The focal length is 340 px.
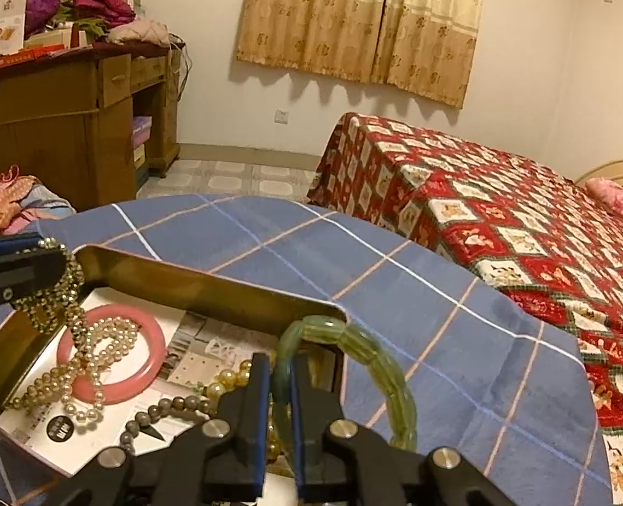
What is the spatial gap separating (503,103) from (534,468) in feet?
8.647

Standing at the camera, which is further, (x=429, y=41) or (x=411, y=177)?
(x=429, y=41)

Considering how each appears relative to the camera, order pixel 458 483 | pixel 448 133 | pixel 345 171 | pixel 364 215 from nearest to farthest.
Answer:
pixel 458 483, pixel 364 215, pixel 345 171, pixel 448 133

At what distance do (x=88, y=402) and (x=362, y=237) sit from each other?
0.996 ft

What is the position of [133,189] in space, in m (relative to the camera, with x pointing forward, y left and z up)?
(1.303, 0.767, 0.291)

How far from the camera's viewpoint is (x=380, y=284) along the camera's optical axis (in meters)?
0.310

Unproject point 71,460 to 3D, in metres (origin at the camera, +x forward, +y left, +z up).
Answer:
(0.122, 0.129, -0.113)

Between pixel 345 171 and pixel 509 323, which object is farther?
pixel 345 171

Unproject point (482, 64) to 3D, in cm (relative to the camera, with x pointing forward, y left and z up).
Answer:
(188.5, -124.7, 135.2)

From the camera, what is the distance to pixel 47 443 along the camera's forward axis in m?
0.123

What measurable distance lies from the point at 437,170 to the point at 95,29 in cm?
135.6

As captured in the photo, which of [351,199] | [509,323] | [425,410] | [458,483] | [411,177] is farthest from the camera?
[351,199]

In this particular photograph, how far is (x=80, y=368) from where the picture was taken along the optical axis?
159 millimetres

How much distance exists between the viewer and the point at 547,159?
2.321 meters

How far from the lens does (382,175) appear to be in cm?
82.2

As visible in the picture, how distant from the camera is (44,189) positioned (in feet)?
2.886

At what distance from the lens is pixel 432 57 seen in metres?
1.821

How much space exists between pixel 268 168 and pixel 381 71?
3.265 ft

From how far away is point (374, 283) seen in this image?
0.312 meters

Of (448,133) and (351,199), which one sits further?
(448,133)

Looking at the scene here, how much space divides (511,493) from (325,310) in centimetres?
18.5

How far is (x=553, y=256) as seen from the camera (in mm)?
459

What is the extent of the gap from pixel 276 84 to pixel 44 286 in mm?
2128
